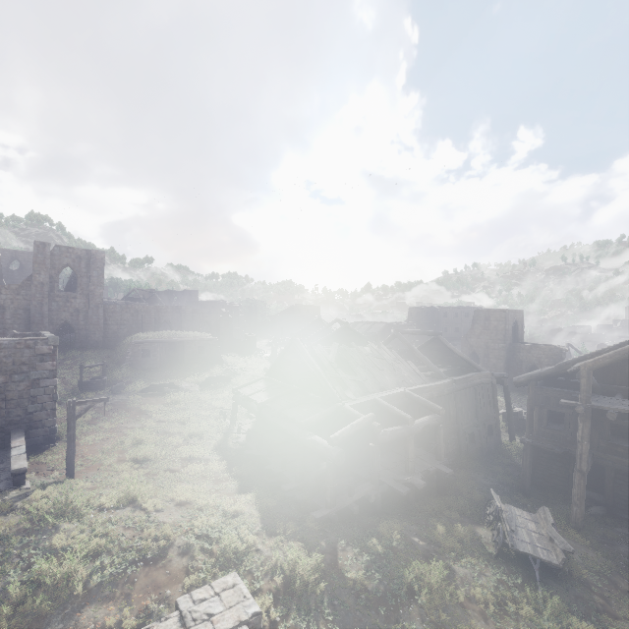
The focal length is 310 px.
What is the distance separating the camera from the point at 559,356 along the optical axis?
3709cm

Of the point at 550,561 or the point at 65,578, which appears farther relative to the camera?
the point at 550,561

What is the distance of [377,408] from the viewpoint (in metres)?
16.9

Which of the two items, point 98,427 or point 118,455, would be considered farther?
point 98,427

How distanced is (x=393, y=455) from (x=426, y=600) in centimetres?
765

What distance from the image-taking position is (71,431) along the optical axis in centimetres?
1352

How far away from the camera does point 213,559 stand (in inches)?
380

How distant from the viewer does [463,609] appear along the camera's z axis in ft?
30.7

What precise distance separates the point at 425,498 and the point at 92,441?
1813 cm

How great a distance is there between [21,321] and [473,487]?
40.7 meters

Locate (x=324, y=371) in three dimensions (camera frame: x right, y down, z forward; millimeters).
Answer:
(597, 3325, 18188)

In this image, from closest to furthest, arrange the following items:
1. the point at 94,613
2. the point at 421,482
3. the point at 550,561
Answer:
the point at 94,613 < the point at 550,561 < the point at 421,482

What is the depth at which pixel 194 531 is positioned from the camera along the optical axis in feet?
35.3

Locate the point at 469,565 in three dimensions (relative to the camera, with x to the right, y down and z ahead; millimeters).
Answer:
(5329, 8646, 10828)

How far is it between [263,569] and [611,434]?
67.3 ft

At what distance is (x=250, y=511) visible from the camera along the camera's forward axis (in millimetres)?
12266

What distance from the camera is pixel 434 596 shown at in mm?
9406

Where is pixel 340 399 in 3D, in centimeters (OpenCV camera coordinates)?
(135, 441, 1633)

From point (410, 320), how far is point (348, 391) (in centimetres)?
4851

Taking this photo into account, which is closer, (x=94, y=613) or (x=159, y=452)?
(x=94, y=613)

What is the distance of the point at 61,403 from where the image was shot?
22531 millimetres

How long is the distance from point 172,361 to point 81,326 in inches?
430

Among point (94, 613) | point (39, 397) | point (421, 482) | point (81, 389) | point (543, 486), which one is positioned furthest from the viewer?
point (81, 389)
